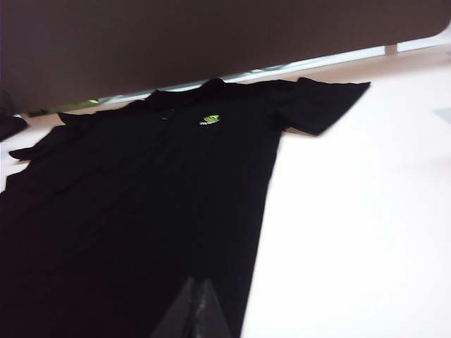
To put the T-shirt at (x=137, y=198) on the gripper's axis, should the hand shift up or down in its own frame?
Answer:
Down.
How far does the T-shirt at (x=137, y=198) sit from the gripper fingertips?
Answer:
35.6 cm.
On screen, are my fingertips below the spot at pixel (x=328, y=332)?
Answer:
No.
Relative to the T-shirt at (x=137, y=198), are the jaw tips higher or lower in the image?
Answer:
Lower.
